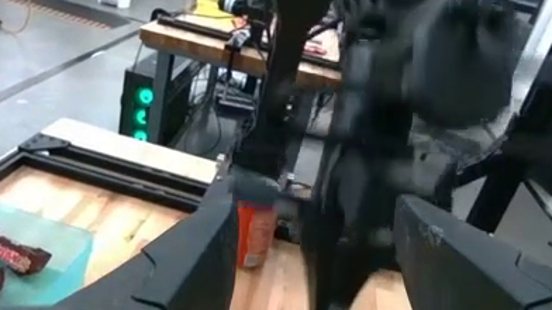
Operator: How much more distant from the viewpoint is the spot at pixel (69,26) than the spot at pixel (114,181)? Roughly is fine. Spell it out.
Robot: One hundred thirty-nine inches.
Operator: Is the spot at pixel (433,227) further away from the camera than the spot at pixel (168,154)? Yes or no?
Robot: No.
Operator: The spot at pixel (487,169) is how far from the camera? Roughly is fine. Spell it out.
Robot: Twenty-six inches.
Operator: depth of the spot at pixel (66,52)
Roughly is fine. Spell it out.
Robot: One hundred forty-four inches.
